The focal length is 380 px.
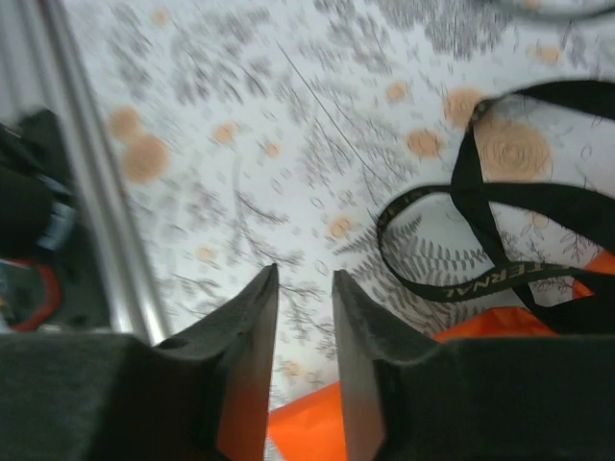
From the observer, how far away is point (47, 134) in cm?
31.1

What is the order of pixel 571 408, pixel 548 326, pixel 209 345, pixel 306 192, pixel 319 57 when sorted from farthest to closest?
pixel 319 57 → pixel 306 192 → pixel 548 326 → pixel 209 345 → pixel 571 408

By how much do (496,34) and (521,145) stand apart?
3.52 inches

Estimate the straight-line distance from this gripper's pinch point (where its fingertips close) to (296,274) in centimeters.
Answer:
10.4

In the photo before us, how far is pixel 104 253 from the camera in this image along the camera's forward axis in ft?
0.917

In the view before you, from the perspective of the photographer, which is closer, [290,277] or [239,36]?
[290,277]

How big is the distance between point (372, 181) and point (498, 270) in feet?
0.318

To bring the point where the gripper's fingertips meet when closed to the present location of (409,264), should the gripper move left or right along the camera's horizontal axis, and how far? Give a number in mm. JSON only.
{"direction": "right", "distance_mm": 66}

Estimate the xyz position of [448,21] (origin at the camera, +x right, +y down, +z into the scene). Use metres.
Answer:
(0.104, -0.155, 0.280)

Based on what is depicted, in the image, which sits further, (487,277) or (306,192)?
(306,192)

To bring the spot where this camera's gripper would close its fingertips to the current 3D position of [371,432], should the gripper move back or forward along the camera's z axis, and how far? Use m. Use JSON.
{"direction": "back", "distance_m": 0.084}

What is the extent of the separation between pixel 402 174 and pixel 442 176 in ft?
0.086

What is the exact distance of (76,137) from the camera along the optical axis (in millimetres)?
312

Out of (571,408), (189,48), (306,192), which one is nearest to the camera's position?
(571,408)

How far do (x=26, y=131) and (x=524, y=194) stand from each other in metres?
0.382

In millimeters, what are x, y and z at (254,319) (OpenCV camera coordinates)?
(-13, 22, 92)

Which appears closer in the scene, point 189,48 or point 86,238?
point 86,238

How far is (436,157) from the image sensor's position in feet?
0.837

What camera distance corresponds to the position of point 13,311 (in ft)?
0.873

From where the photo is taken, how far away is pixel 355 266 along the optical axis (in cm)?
24.7

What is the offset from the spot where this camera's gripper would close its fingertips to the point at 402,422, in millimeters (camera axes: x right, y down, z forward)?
(15, 8, -97)

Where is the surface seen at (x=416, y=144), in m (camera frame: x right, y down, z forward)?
(0.074, -0.058, 0.260)

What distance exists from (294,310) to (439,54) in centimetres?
21.1

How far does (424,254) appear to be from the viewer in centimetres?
24.1

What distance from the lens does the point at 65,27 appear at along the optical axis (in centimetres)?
35.1

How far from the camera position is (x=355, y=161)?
26.5 cm

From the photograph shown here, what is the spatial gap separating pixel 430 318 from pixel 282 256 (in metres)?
0.102
